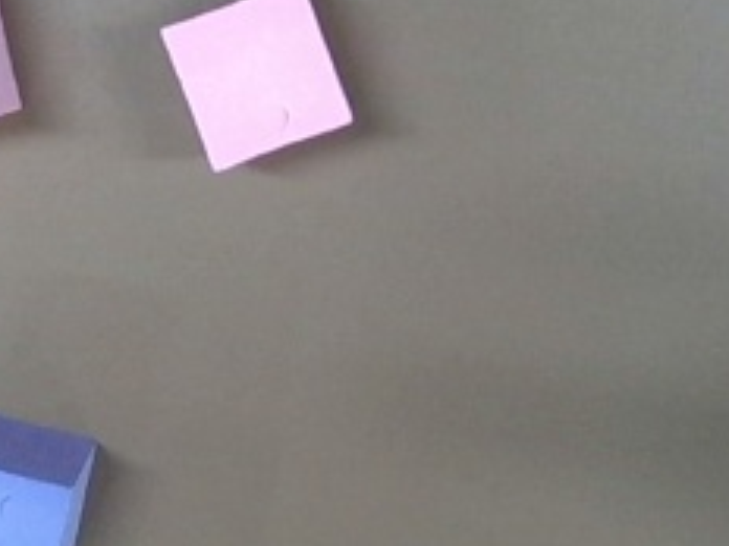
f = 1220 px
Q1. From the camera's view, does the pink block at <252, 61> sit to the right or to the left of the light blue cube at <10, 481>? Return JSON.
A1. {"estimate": "right"}

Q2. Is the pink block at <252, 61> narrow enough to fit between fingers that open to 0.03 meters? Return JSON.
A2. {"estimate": false}

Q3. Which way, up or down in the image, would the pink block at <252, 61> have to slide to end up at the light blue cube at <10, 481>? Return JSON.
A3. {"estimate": "down"}

